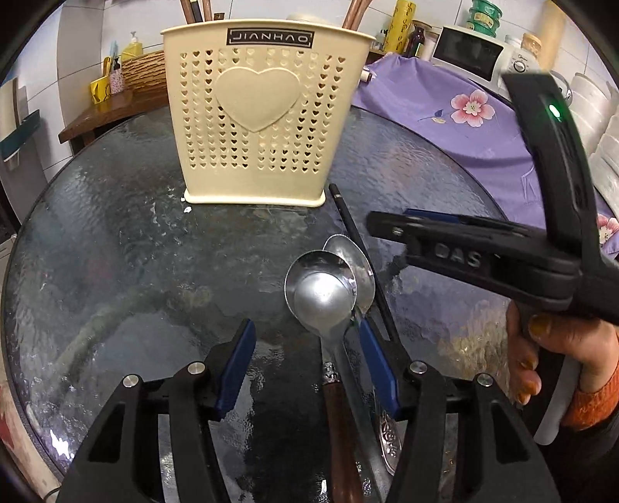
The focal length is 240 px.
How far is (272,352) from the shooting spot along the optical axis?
132 mm

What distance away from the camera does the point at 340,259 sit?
0.501 ft

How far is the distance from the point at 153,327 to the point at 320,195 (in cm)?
17.4

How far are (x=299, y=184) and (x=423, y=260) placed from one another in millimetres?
130

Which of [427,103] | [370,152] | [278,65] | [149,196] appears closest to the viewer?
[278,65]

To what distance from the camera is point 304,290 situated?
14.4cm

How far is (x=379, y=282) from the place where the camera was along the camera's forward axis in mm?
172

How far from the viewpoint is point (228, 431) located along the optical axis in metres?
0.098

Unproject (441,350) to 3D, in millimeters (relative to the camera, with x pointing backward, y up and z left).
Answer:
(-148, -67, -99)

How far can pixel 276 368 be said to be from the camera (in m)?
0.126

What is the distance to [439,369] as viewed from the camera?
0.138 metres

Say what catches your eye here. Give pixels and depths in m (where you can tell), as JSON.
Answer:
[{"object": "black chopstick", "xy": [351, 226], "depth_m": 0.203}, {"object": "round glass table", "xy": [115, 252]}, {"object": "purple flowered cloth", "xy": [444, 128], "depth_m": 0.569}, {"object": "cream perforated utensil holder", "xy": [267, 104], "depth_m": 0.131}, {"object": "microwave", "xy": [471, 50]}]

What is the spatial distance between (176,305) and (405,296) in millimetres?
166

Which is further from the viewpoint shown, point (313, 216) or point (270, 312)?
point (313, 216)

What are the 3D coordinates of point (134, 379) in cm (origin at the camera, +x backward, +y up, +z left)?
(-6.0, -4.3, 6.3)

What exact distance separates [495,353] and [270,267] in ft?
0.692

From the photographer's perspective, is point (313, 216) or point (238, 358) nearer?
point (238, 358)

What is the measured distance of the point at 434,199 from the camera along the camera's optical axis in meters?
0.274
